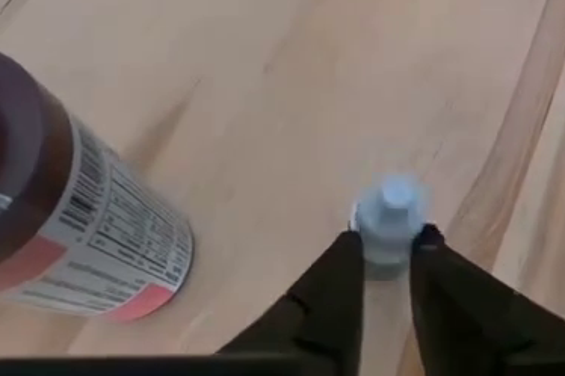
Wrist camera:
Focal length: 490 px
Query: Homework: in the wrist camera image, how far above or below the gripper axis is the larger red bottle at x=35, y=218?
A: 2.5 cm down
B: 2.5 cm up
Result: B
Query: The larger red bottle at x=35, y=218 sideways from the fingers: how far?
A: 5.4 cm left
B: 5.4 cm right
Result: A
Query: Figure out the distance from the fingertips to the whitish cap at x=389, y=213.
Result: 0.8 cm
